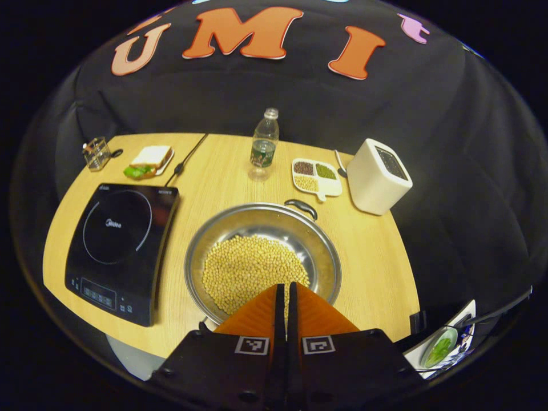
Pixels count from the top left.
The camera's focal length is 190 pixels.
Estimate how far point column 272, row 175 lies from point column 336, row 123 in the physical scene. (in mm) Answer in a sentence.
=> From point column 336, row 123 to point column 272, row 175 it is 323 mm.
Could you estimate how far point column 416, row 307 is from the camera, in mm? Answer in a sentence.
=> As far as I can tell, point column 416, row 307 is 295 mm from the camera.
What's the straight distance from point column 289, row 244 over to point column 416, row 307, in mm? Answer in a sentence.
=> Point column 289, row 244 and point column 416, row 307 are 424 mm apart.
